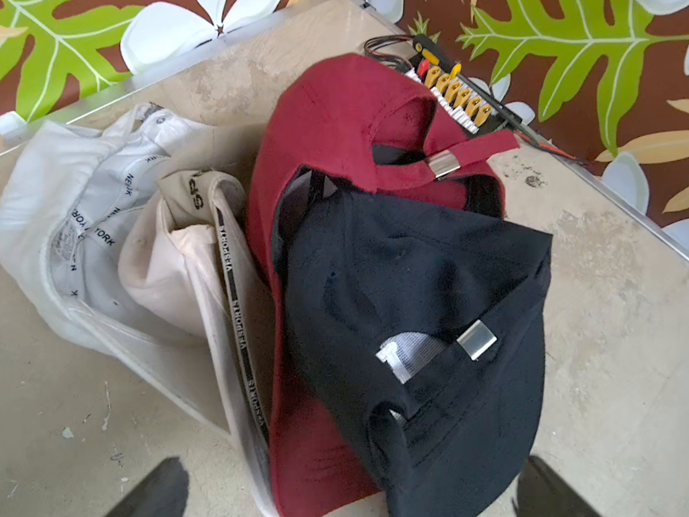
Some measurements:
How far back from the lens is the dark navy fabric baseball cap at (406, 279)?
(A) 27.1 cm
(B) 14.1 cm
A

What's the distance between the dark navy fabric baseball cap at (406, 279) and point (492, 360)?
(A) 7.4 cm
(B) 15.6 cm
A

Which is at less depth: the red fabric cap at (331, 115) or point (469, 279)?
(A) the red fabric cap at (331, 115)
(B) point (469, 279)
A

Depth of point (601, 360) minus depth of point (521, 414)?
(A) 3.6 cm
(B) 7.4 cm
(C) 1.8 cm
(D) 0.9 cm
B

Check: point (285, 207) nearer than 38 cm to camera?
(A) Yes
(B) No
A

Where along the depth axis is point (492, 360), counting from the camera?
(A) 24.9 cm
(B) 14.4 cm
(C) 8.4 cm
A

